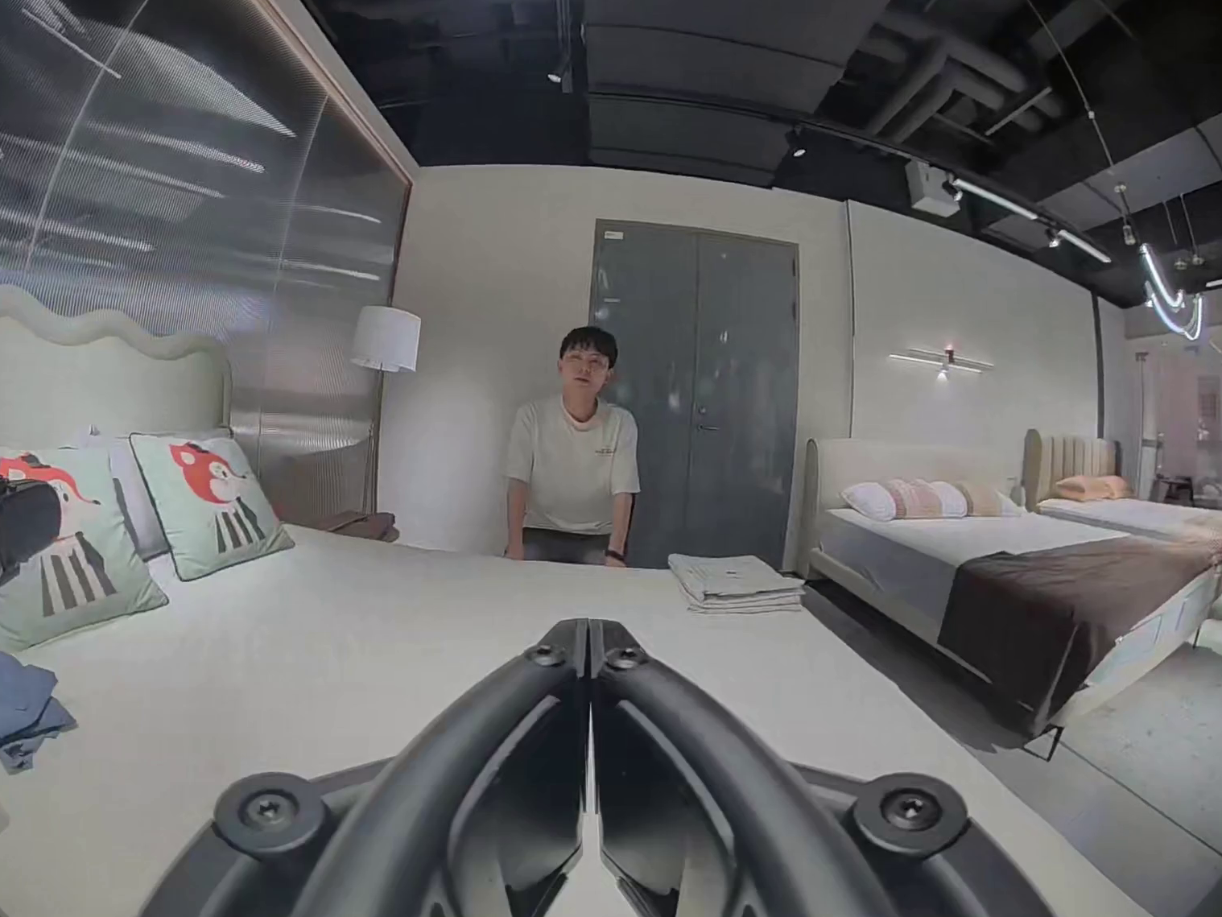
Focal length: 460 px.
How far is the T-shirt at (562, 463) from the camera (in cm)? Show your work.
Actual size ≈ 43.6 cm
Endpoints: (507, 456), (637, 473)
Apparent size = √((637 − 507)² + (473 − 456)²) = 131 px
Distance from the camera = focal length × actual size / apparent size = 460 × 43.6 / 131 = 153.1 cm
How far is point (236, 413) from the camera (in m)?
1.484
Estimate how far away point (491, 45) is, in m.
2.557
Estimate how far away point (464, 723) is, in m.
0.064
